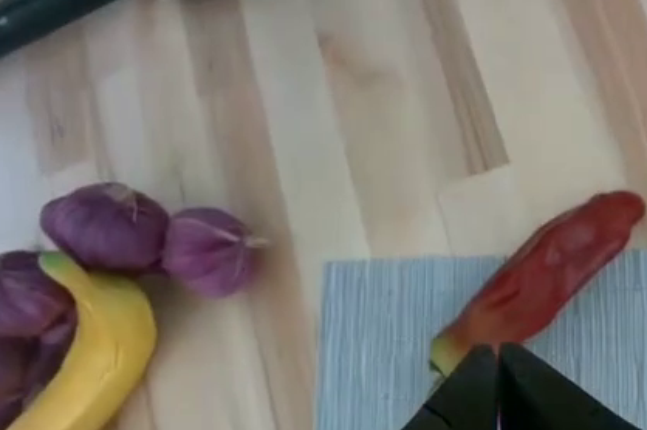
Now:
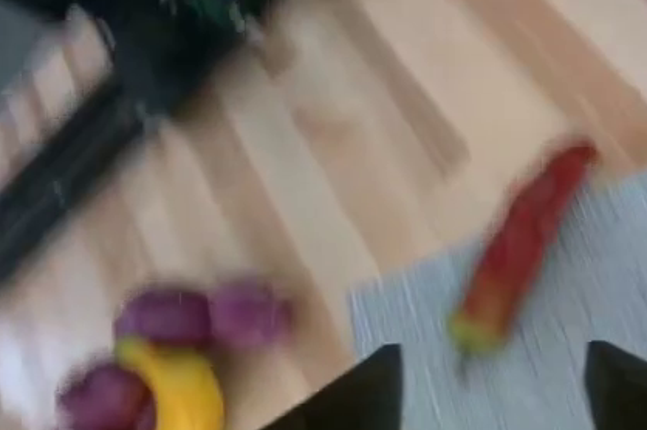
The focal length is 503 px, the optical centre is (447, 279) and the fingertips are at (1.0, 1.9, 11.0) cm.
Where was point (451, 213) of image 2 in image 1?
[468, 217]
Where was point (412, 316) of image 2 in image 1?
[391, 317]
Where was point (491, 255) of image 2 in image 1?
[497, 287]
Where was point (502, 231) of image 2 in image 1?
[518, 263]
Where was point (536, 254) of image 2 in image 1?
[548, 302]
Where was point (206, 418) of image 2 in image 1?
[135, 346]
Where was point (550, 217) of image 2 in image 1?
[576, 267]
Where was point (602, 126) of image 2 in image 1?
out of view
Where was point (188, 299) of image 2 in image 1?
[144, 216]
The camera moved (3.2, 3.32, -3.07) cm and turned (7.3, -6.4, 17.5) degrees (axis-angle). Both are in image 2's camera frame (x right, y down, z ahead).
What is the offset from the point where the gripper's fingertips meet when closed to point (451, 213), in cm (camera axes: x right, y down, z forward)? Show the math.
Match in image 1: (468, 217)
Lens distortion: small
Corrected for the turn = (468, 217) rotated by (-7.3, 6.4, -17.5) degrees = (514, 268)
Shift in x = 514 - 451 = 63 px
Pixels from centre = 514 - 447 = 67 px
Depth = (focal length · move right - pixels from centre · move ahead) / shift = (503 · 3.2 - 67 · (-3.07)) / 63 = (1609.6 - (-205.69)) / 63 = 1815.29 / 63 = 28.8 cm
Right of the camera = (x - centre x) · depth / focal length = (451 - 447) · 28.8 / 503 = 0.2 cm
Down from the camera = (y - centre y) · depth / focal length = (213 - 279) · 28.8 / 503 = -3.8 cm
Offset = (right, down, depth) - fingertips = (0.2, -3.8, 28.8) - (1.0, 1.9, 11.0) = (-0.8, -5.7, 17.8) cm
If I closed now, would that point be between the fingertips? no
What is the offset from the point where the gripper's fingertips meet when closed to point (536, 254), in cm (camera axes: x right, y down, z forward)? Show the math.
Match in image 1: (548, 302)
Lens distortion: small
Corrected for the turn = (548, 302) rotated by (-7.3, 6.4, -17.5) degrees = (621, 326)
Shift in x = 621 - 536 = 85 px
Pixels from centre = 621 - 447 = 174 px
Depth = (focal length · move right - pixels from centre · move ahead) / shift = (503 · 3.2 - 174 · (-3.07)) / 85 = (1609.6 - (-534.18)) / 85 = 2143.78 / 85 = 25.2 cm
Right of the camera = (x - centre x) · depth / focal length = (536 - 447) · 25.2 / 503 = 4.5 cm
Down from the camera = (y - centre y) · depth / focal length = (254 - 279) · 25.2 / 503 = -1.3 cm
Offset = (right, down, depth) - fingertips = (4.5, -1.3, 25.2) - (1.0, 1.9, 11.0) = (3.5, -3.2, 14.2) cm
If I closed now, would that point be between the fingertips? no
